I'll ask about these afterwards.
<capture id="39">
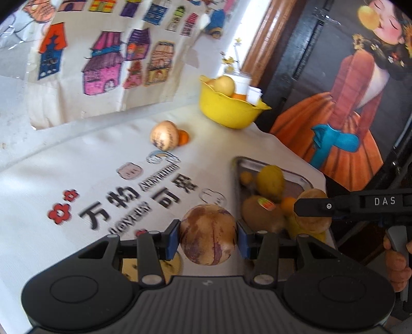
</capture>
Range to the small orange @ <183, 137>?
14.2 inches.
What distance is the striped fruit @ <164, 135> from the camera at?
12.4 inches.
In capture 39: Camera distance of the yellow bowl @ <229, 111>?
18.4 inches.
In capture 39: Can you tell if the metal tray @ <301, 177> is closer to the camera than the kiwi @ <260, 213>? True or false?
False.
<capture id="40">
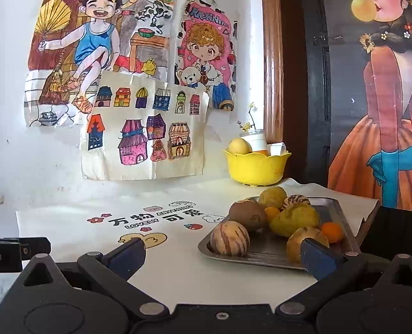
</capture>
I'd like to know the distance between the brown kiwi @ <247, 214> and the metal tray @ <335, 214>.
6.8 inches.
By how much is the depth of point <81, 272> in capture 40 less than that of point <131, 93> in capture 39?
10.0 inches.
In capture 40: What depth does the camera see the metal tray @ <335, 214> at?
14.9 inches.
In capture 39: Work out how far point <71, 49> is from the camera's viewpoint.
6.6 inches.
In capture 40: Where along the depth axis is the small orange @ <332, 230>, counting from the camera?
11.5 inches.
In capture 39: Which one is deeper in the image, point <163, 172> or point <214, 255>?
Point <163, 172>.
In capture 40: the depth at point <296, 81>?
32.7 inches.
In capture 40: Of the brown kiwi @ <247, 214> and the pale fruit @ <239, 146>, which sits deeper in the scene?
The pale fruit.
